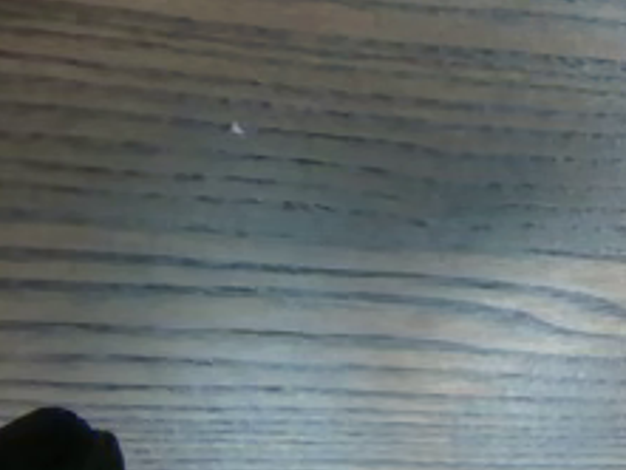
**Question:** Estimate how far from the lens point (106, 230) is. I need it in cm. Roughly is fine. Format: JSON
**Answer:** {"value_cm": 17}

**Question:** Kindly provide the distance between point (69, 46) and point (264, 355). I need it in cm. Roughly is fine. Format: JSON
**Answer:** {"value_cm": 7}

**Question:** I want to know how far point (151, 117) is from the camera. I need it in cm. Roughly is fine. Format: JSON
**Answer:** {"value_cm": 16}

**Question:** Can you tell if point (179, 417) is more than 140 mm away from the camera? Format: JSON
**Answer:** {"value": true}

